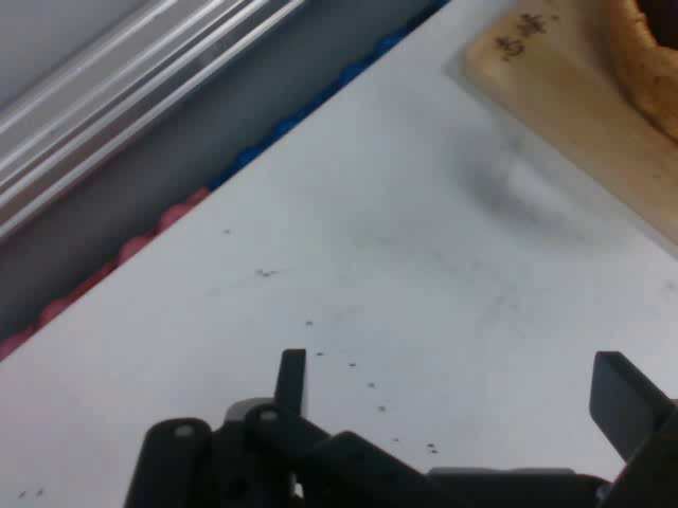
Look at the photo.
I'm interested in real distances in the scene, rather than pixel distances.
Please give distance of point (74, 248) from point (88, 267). 2.9 cm
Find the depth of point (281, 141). 42.3 cm
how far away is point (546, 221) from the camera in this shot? 39.4 cm
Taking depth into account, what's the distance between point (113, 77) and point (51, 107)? 4.1 cm
